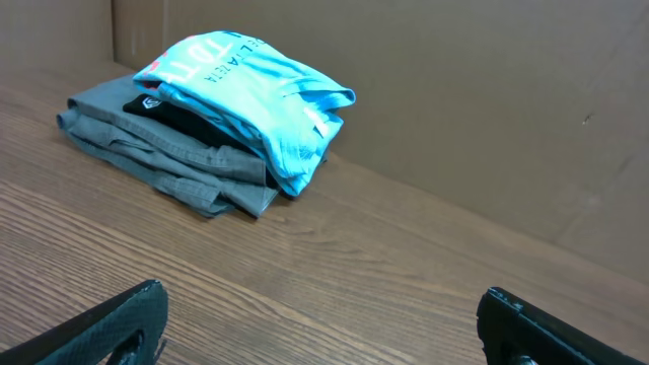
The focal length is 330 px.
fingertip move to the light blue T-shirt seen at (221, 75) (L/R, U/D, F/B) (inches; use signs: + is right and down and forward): [-5, -1, +13]
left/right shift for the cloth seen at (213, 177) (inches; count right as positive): -5
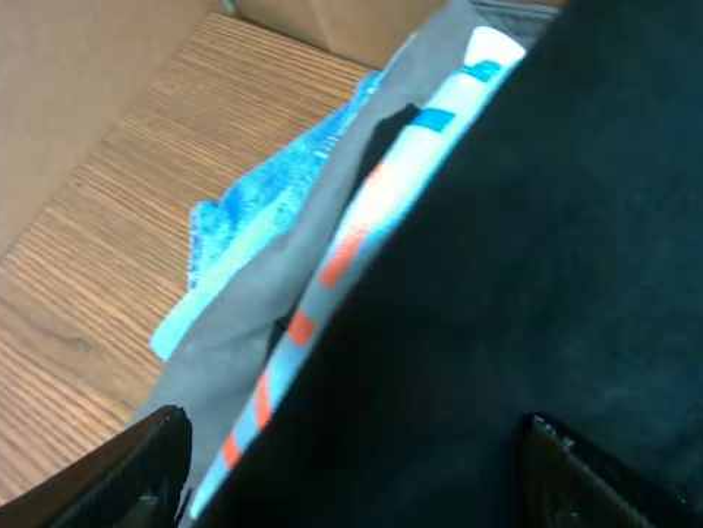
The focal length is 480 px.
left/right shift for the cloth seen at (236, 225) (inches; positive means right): -3
